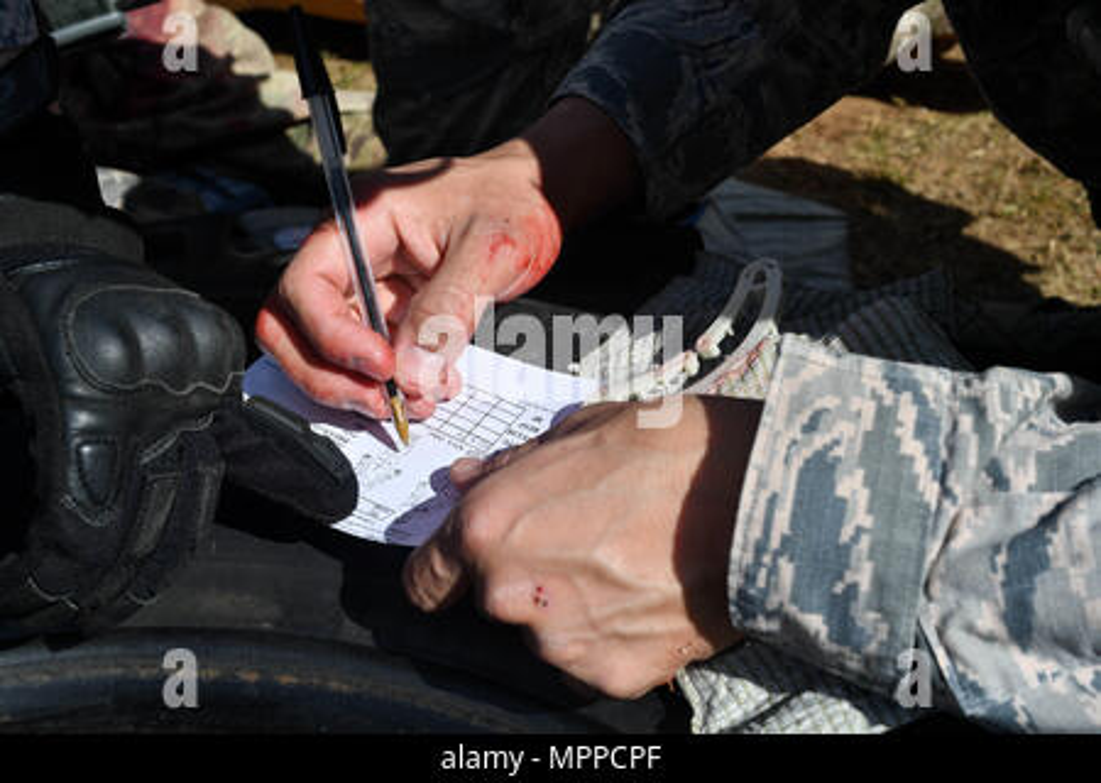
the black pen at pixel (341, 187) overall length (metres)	0.140
